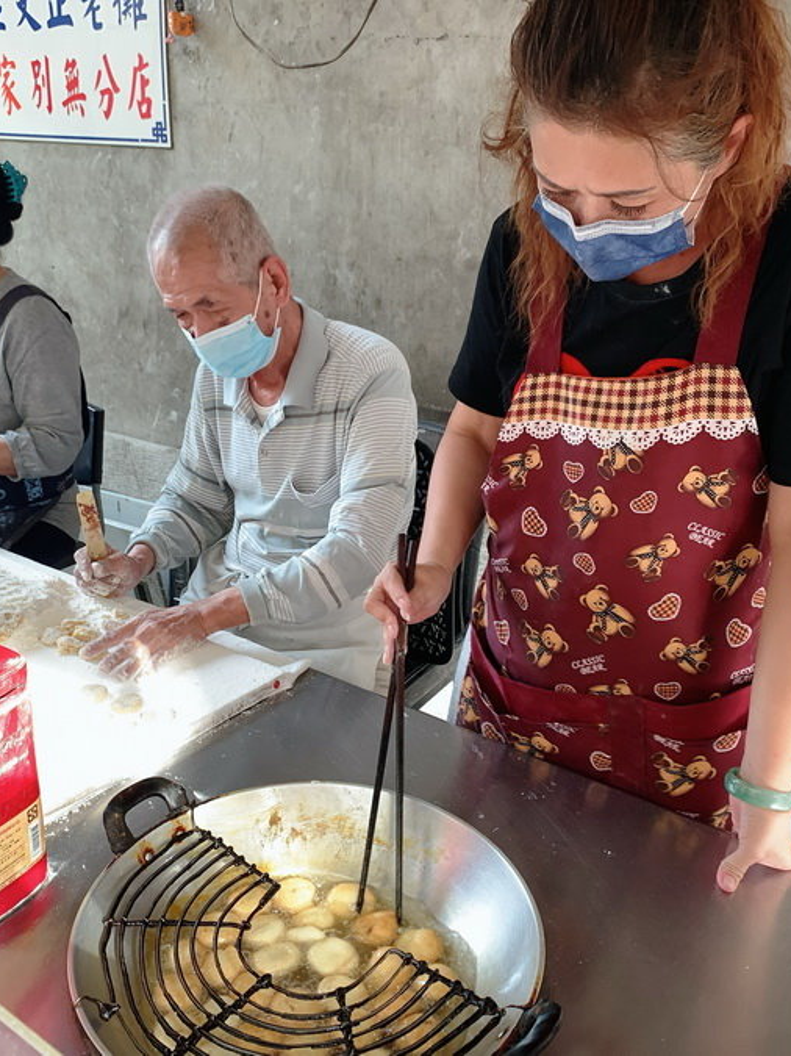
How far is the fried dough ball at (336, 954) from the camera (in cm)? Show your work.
Opposite edges: (305, 957), (360, 957)
Actual span ≈ 6.0 cm
Span in the image = 360 - 305 = 55 px
Focal length ≈ 990 px
Depth = focal length * actual span / span in the image = 990 * 6.0 / 55 = 108.0 cm
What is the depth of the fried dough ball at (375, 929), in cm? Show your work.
Opposite edges: (351, 928), (399, 928)
Actual span ≈ 5.5 cm
Span in the image = 399 - 351 = 48 px
Depth = focal length * actual span / span in the image = 990 * 5.5 / 48 = 113.4 cm
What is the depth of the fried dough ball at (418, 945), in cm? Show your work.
Opposite edges: (399, 932), (446, 956)
Actual span ≈ 5.9 cm
Span in the image = sqrt((446 - 399)^2 + (956 - 932)^2) = 53 px
Depth = focal length * actual span / span in the image = 990 * 5.9 / 53 = 110.2 cm
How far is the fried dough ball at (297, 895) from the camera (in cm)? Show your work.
Opposite edges: (273, 897), (317, 897)
Actual span ≈ 5.3 cm
Span in the image = 317 - 273 = 44 px
Depth = focal length * actual span / span in the image = 990 * 5.3 / 44 = 119.2 cm
